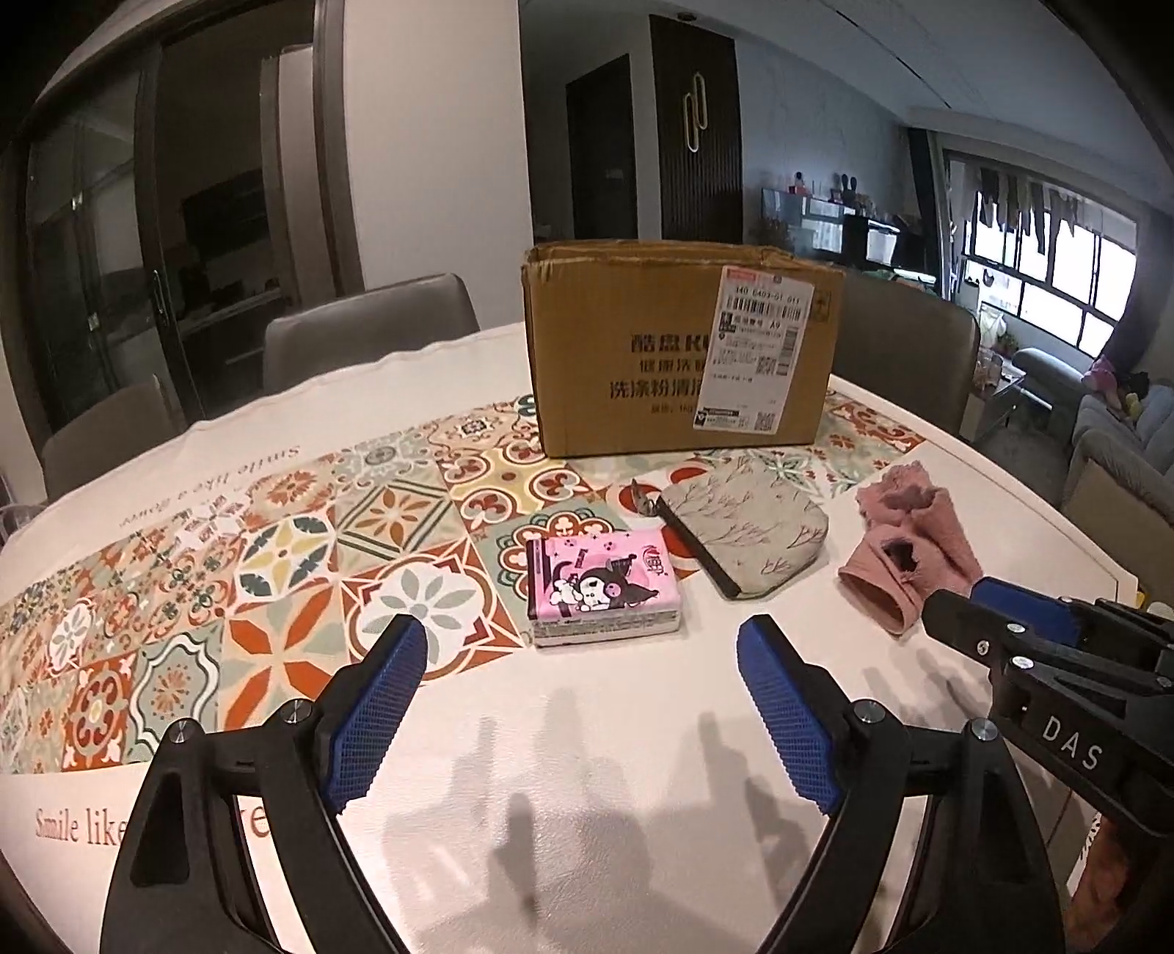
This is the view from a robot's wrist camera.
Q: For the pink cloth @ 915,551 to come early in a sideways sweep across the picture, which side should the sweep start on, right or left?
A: right
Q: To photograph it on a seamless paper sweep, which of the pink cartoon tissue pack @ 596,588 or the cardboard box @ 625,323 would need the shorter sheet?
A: the pink cartoon tissue pack
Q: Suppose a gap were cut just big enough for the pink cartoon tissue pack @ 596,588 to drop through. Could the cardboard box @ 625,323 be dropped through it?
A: no
